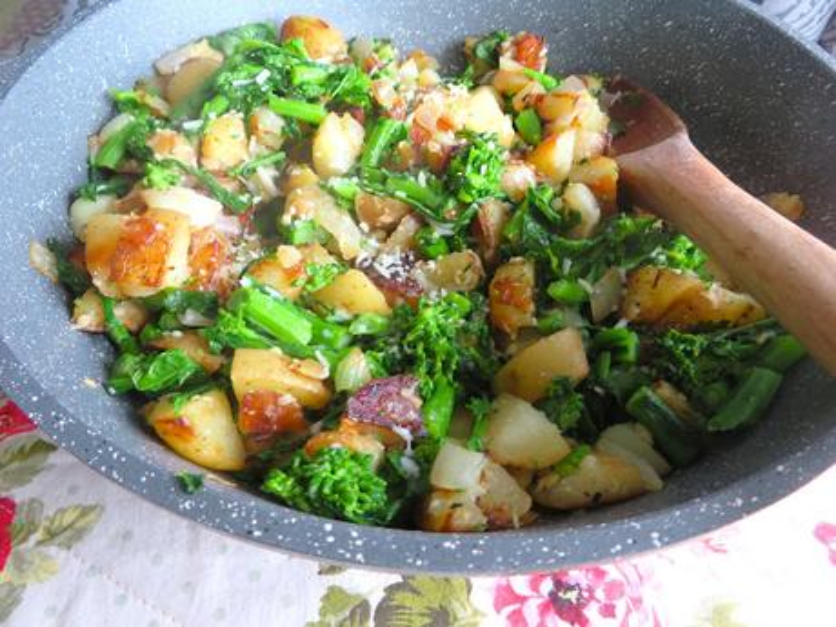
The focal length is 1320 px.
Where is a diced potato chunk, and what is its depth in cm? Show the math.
Position in the image: (684, 300)
Edge pixels: (626, 291), (764, 311)
Apparent span = √((764 - 626)² + (311 - 291)²) = 139 px
True span ≈ 4.4 cm
Depth = focal length × true span / apparent span = 1320 × 4.4 / 139 = 41.8 cm
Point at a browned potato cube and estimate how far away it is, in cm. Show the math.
Position in the image: (589, 484)
Edge pixels: (531, 495), (640, 473)
Apparent span = √((640 - 531)² + (495 - 473)²) = 111 px
True span ≈ 3.1 cm
Depth = focal length × true span / apparent span = 1320 × 3.1 / 111 = 36.9 cm
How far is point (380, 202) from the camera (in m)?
0.43
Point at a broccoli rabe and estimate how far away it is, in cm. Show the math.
Position in the image: (438, 353)
Edge pixels: (438, 298), (438, 437)
Apparent span = 437 - 298 = 139 px
True span ≈ 4.2 cm
Depth = focal length × true span / apparent span = 1320 × 4.2 / 139 = 39.9 cm
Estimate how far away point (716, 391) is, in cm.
39.3
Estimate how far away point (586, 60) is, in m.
0.51
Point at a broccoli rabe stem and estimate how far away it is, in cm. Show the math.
Position in the image: (271, 315)
Edge pixels: (233, 295), (311, 337)
Apparent span = √((311 - 233)² + (337 - 295)²) = 89 px
True span ≈ 2.7 cm
Depth = focal length × true span / apparent span = 1320 × 2.7 / 89 = 40.0 cm
